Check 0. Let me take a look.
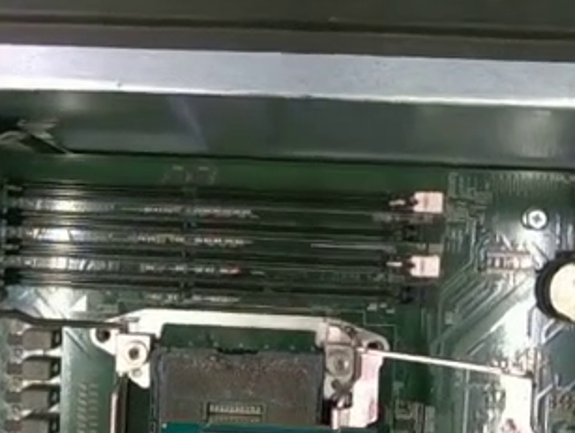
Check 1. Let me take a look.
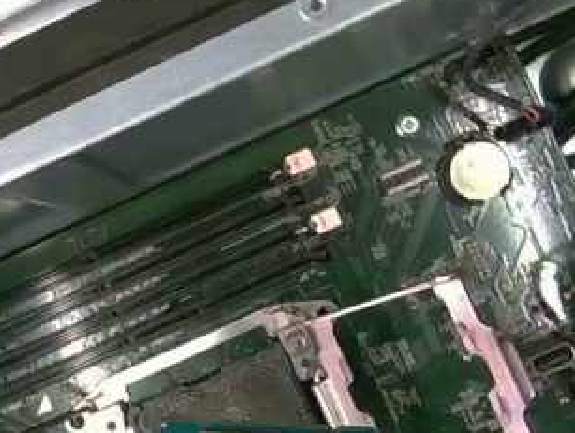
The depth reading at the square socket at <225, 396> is 253 millimeters.
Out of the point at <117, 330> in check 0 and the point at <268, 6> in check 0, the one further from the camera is the point at <117, 330> in check 0.
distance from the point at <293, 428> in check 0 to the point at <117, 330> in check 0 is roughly 107 millimeters
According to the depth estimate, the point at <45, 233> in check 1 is 256 millimeters from the camera.
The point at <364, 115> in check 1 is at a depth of 262 millimeters.
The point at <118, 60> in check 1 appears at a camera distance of 109 millimeters.
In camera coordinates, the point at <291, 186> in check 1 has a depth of 255 millimeters.
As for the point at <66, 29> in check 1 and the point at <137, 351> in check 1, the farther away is the point at <137, 351> in check 1.
